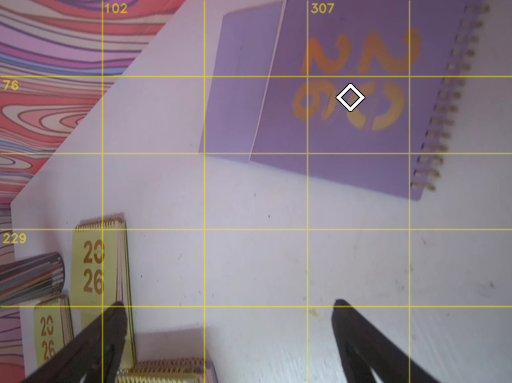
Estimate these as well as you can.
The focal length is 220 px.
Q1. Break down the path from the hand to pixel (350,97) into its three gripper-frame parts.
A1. 96mm to the right, then 72mm up, then 129mm forward

